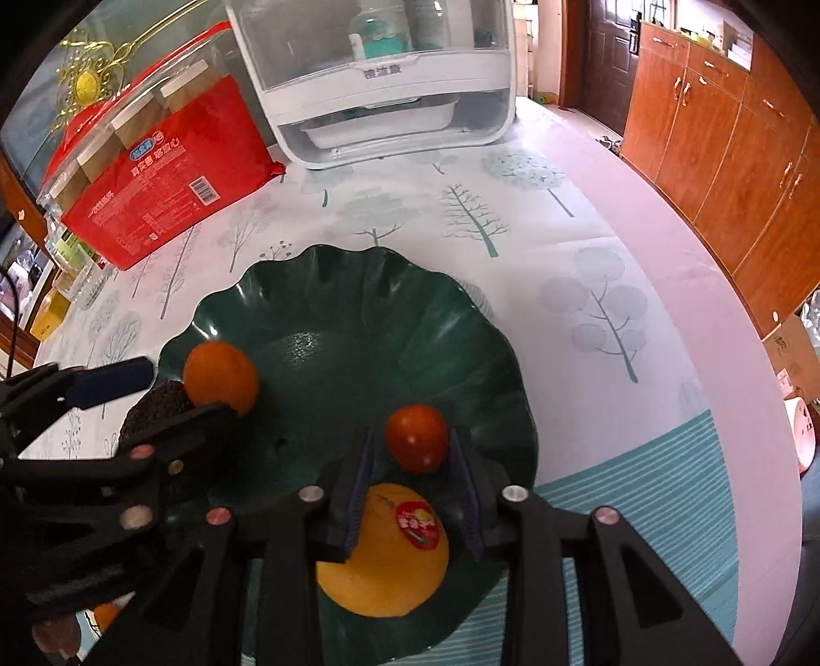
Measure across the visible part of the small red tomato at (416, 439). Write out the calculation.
Physical size: about 3.0 cm
Endpoints: (416, 404), (416, 473)
Size in pixels = 473 - 404 = 69 px
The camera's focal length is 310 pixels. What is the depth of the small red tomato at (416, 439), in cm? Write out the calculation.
Depth = focal length * physical size / size in pixels = 310 * 3.0 / 69 = 13.5 cm
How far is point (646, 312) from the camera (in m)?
0.16
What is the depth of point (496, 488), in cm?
8.2
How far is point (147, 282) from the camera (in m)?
0.27
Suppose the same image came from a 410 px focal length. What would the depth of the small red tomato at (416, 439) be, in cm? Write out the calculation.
Depth = focal length * physical size / size in pixels = 410 * 3.0 / 69 = 17.8 cm
